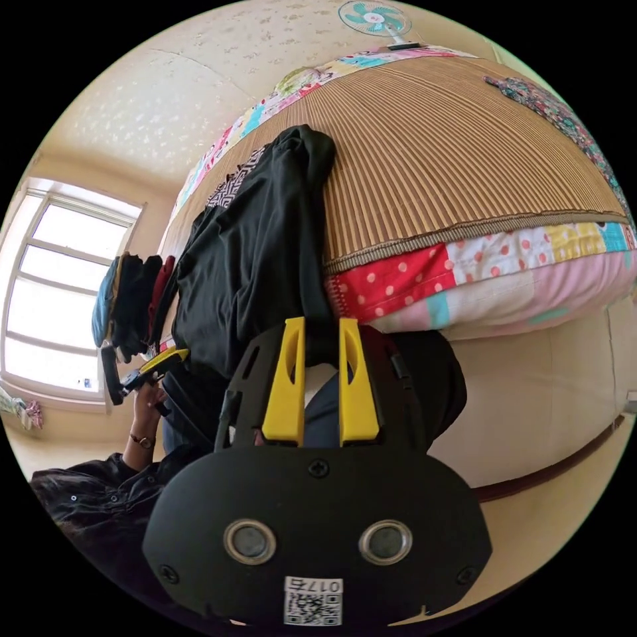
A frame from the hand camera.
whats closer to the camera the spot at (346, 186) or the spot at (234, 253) The spot at (346, 186)
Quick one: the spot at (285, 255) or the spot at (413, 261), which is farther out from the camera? The spot at (285, 255)
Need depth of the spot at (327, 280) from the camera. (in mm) 197 millimetres
